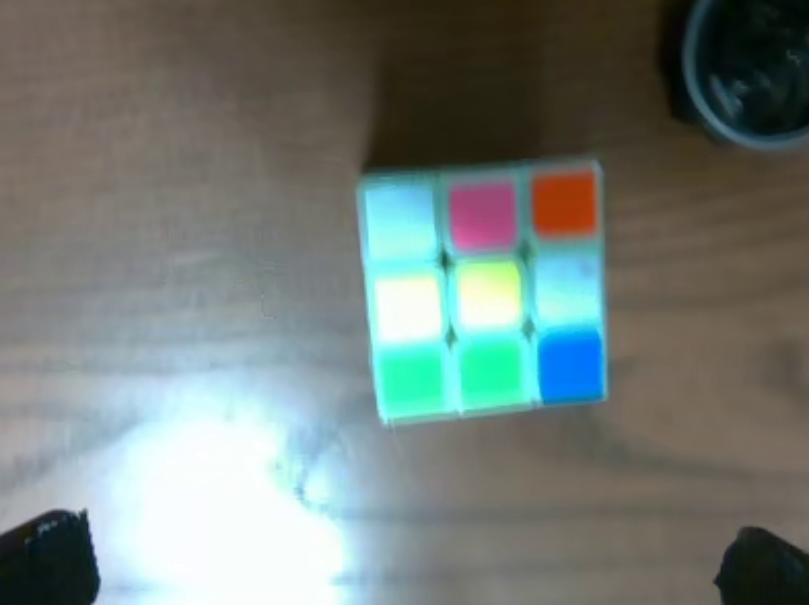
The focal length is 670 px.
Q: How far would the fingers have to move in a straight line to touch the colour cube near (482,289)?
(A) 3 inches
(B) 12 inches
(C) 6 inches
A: A
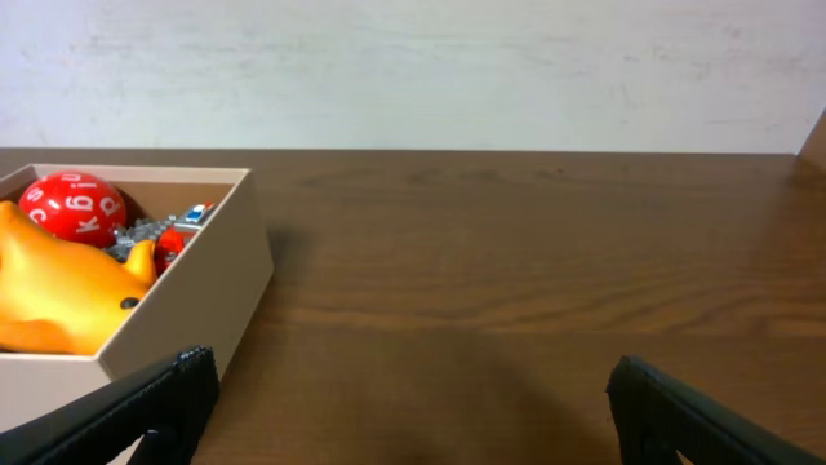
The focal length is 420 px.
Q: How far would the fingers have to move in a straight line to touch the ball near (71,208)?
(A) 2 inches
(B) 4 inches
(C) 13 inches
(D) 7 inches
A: C
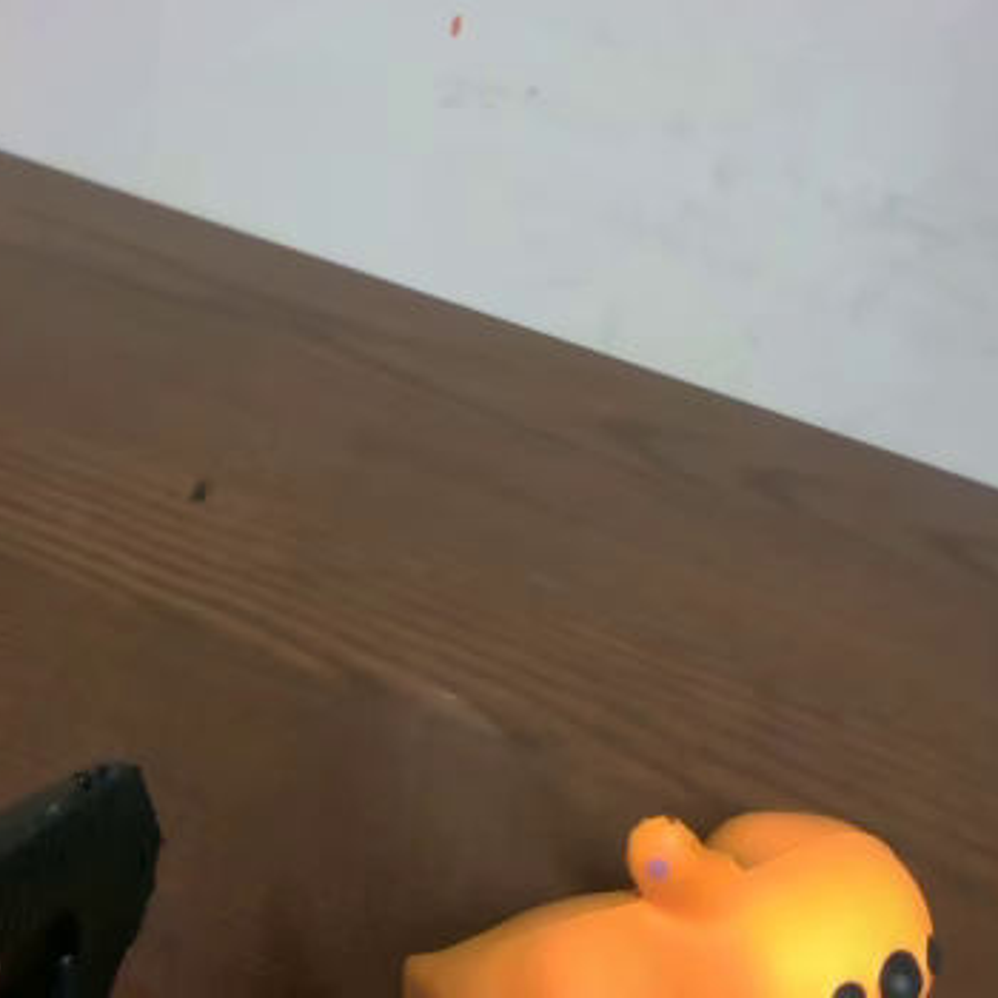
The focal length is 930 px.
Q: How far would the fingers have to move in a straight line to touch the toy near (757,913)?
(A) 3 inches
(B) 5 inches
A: B
